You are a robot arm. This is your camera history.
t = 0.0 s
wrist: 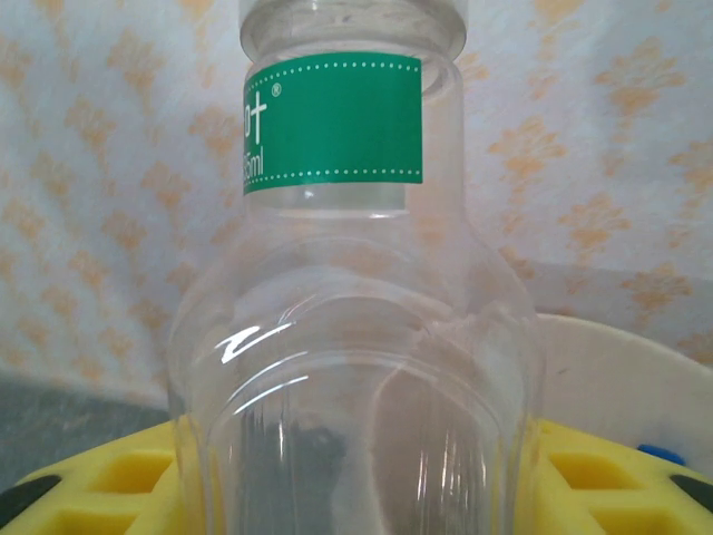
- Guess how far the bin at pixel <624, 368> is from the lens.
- 0.340 meters
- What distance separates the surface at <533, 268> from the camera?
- 0.426 meters
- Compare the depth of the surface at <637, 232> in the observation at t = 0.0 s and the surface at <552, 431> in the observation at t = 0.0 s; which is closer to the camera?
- The surface at <552, 431> in the observation at t = 0.0 s
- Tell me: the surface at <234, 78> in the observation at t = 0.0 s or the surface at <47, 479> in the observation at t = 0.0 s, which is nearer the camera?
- The surface at <47, 479> in the observation at t = 0.0 s
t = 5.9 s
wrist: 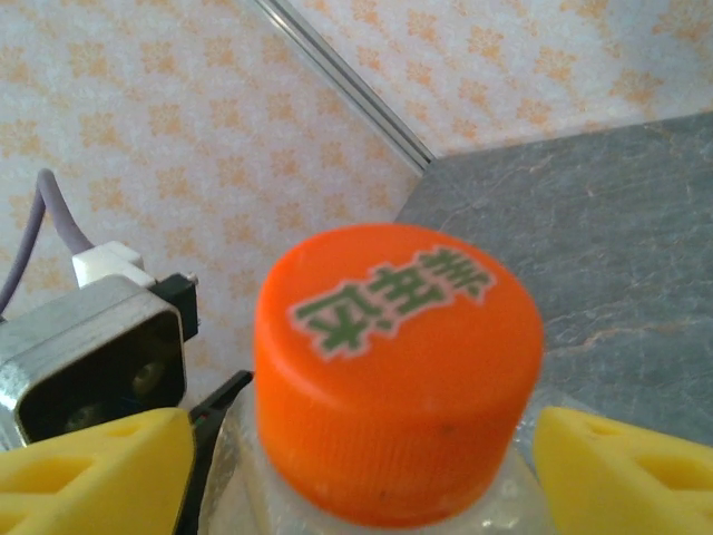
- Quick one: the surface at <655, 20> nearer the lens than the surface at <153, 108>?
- Yes
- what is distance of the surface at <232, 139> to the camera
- 0.713 meters
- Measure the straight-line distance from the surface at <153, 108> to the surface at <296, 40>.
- 0.264 meters
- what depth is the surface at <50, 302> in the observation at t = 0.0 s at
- 0.603 meters
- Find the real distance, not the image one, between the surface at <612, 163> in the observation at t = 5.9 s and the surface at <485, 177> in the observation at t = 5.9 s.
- 0.202 meters
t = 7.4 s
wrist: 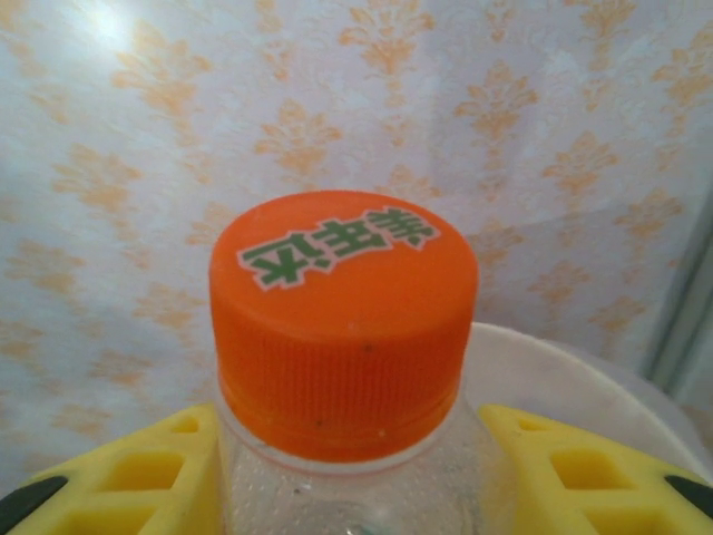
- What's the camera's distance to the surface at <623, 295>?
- 0.438 meters
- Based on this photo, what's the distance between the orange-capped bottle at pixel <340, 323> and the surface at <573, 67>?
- 0.313 meters
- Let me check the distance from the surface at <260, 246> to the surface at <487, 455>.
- 0.050 meters
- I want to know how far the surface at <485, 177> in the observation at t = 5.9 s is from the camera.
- 0.679 meters
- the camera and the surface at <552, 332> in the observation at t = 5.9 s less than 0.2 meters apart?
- No
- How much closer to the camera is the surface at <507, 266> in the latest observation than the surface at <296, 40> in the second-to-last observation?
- 0.338 meters
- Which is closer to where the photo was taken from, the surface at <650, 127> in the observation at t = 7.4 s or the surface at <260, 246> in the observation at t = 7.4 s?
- The surface at <260, 246> in the observation at t = 7.4 s
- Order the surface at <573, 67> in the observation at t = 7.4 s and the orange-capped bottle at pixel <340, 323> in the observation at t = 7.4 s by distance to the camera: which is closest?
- The orange-capped bottle at pixel <340, 323> in the observation at t = 7.4 s
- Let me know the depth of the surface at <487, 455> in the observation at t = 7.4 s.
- 0.069 meters
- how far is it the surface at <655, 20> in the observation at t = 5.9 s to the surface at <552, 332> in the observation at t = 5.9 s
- 0.323 meters
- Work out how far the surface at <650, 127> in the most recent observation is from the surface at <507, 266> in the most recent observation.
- 0.154 meters
